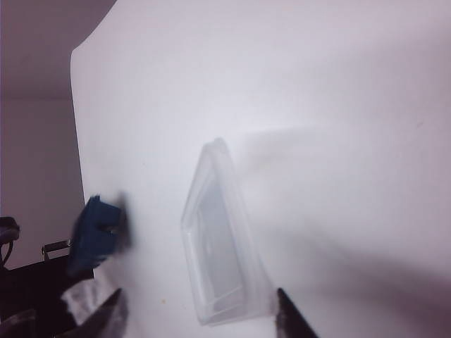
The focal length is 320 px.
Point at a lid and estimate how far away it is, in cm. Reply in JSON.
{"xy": [221, 239], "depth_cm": 19.2}
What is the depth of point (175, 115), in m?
0.230
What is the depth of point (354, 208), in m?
0.116
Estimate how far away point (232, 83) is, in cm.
16.8
